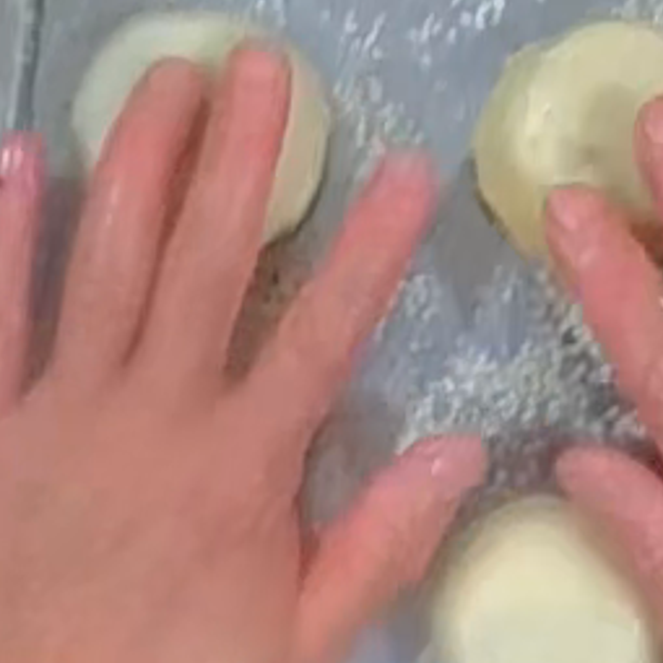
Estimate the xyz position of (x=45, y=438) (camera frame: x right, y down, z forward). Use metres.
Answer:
(-0.058, 0.022, 0.305)

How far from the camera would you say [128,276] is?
30.8 centimetres

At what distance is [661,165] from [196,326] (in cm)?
9.8

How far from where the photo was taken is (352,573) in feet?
1.011

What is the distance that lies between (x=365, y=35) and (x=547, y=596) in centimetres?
13.2

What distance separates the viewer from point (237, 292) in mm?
308

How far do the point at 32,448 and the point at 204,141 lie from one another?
0.232 feet

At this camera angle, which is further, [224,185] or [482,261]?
[482,261]

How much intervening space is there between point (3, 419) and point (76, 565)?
3.3cm

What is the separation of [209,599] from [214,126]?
0.312 feet

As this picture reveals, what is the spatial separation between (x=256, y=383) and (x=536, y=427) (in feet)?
0.228

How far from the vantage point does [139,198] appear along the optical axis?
1.007ft

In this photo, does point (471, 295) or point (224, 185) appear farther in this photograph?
point (471, 295)

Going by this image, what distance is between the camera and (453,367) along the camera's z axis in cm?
34.0

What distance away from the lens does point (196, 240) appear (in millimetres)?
307

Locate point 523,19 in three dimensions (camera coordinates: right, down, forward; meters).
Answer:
(0.043, -0.070, 0.341)

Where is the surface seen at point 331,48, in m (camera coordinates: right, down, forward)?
(0.000, -0.064, 0.343)

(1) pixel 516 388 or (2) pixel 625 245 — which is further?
(1) pixel 516 388

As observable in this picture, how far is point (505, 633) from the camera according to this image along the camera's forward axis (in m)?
0.309

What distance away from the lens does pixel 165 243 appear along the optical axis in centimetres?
30.8

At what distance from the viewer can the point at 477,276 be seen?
34.0 centimetres
